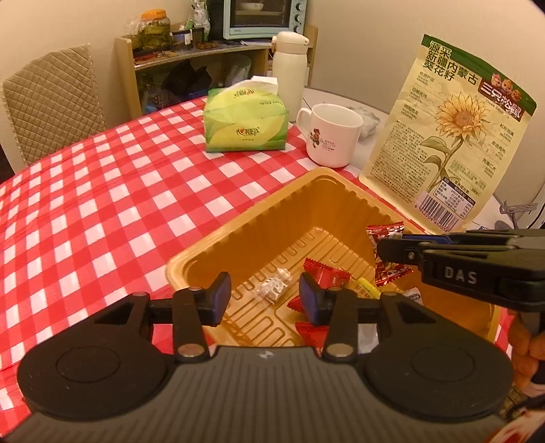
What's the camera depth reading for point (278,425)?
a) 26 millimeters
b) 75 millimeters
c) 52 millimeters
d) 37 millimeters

d)

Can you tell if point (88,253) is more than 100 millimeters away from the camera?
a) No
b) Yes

b)

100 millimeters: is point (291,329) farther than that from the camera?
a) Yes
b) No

a)

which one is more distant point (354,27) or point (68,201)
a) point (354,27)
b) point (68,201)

a)

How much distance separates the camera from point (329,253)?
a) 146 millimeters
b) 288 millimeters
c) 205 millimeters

b)

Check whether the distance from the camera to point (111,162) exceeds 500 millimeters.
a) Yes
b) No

b)

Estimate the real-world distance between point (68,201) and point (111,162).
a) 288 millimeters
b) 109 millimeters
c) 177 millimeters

b)

